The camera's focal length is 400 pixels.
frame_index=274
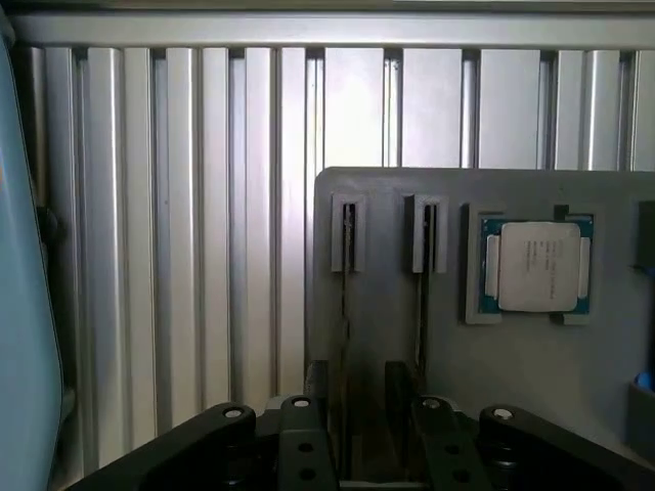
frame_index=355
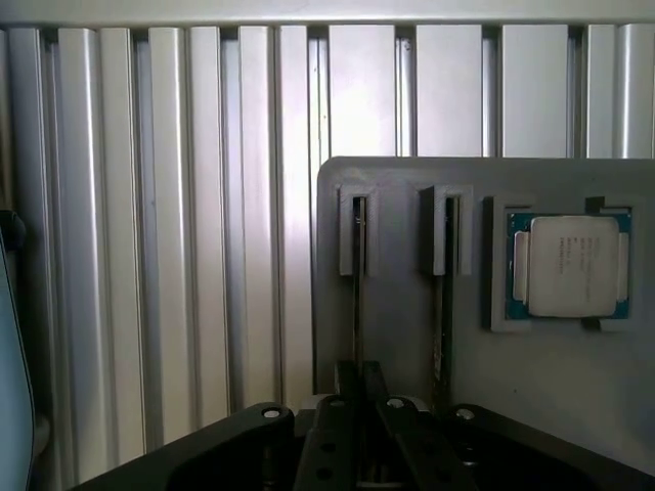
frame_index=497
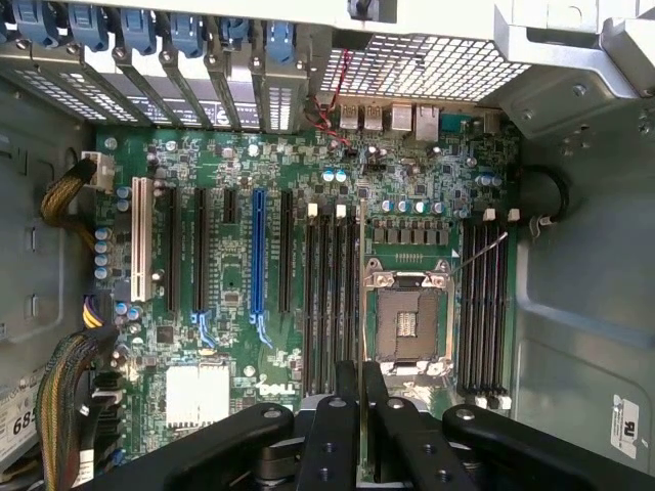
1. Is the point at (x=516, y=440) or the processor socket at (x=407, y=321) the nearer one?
the point at (x=516, y=440)
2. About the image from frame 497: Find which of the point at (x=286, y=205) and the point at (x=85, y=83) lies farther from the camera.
the point at (x=286, y=205)
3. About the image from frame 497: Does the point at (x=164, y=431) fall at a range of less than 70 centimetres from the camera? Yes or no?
yes
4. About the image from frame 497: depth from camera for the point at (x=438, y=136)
31.3 centimetres
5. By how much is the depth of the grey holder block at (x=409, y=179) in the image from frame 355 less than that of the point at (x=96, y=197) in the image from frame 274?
2.9 centimetres
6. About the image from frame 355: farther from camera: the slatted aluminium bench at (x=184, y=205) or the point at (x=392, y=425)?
the slatted aluminium bench at (x=184, y=205)
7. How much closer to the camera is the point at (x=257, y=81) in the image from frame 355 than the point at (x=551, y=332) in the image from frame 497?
10.4 centimetres
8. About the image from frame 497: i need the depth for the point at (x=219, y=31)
18.0 centimetres
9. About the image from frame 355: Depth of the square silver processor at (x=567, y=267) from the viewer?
16.7 centimetres
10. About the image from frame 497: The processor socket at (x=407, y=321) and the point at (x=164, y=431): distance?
20.1 centimetres
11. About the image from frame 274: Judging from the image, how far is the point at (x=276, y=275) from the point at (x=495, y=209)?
11.3 centimetres
